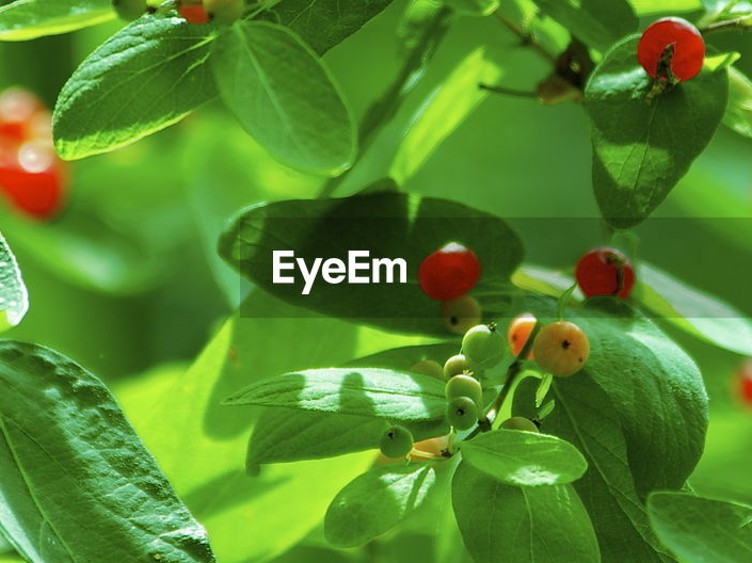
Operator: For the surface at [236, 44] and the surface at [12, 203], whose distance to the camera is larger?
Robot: The surface at [12, 203].
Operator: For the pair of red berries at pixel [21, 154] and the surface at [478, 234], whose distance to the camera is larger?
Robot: The pair of red berries at pixel [21, 154].
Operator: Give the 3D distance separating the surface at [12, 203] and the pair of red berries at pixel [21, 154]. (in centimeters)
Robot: 0.6 cm.
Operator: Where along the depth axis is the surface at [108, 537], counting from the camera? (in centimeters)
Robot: 11.8 cm.
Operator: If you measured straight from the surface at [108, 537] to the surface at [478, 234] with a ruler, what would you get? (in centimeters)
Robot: 3.2 cm.
